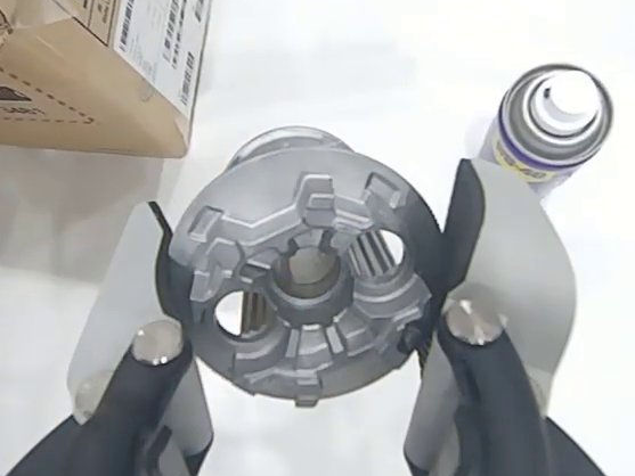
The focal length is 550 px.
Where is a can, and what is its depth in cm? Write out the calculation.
Pixel: (556, 114)
Opposite edges: (504, 96), (596, 151)
Apparent span = sqrt((596 - 504)**2 + (151 - 96)**2) = 107 px
Real span ~ 4.3 cm
Distance from the camera = focal length * real span / apparent span = 550 * 4.3 / 107 = 22.1 cm
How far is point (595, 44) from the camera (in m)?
0.317
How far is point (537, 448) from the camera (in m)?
0.067
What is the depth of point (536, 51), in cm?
32.3
